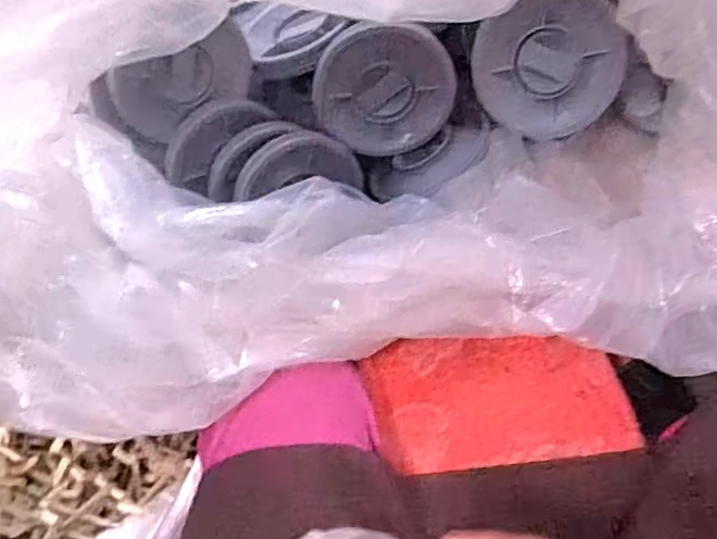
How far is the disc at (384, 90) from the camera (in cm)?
63.1
